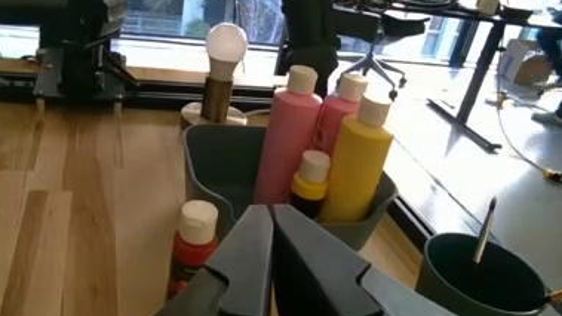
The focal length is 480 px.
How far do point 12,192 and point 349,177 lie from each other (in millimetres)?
344

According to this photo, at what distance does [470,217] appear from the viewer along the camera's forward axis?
91.71 inches

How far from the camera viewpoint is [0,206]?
0.454m

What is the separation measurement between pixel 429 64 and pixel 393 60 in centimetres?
30.0

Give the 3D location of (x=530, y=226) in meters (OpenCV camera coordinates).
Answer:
(1.147, 0.314, 2.361)

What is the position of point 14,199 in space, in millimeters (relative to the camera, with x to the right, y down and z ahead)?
(-274, 43, 467)

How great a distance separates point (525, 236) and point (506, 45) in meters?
2.306

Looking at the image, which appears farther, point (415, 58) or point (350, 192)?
point (415, 58)

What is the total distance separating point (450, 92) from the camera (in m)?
3.790

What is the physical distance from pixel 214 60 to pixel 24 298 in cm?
39.3

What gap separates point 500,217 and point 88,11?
223.2cm

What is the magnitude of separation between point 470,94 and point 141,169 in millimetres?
3112

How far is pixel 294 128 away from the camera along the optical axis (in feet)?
1.566

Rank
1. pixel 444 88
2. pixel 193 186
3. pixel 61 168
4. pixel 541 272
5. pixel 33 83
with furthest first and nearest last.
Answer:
1. pixel 444 88
2. pixel 541 272
3. pixel 33 83
4. pixel 61 168
5. pixel 193 186

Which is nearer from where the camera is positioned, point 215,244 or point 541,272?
point 215,244

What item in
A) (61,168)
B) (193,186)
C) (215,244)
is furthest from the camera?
(61,168)

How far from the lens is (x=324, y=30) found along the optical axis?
0.569 m

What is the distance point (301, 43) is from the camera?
0.572m

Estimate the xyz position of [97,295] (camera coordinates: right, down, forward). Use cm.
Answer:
(-15.2, 11.4, 38.7)

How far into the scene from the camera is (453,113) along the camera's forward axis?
3.470 metres

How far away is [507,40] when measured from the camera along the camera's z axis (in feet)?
13.361

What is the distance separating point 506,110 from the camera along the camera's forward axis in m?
3.811

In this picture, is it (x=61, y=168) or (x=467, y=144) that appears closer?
(x=61, y=168)
